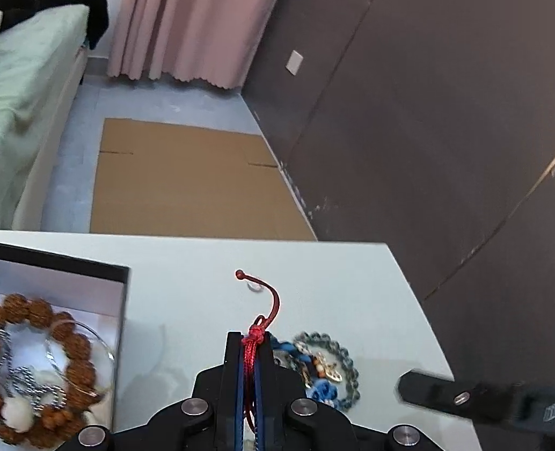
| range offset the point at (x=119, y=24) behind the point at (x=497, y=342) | 0.591 metres |
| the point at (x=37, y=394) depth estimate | 0.135 metres |
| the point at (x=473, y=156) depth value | 0.609 metres |
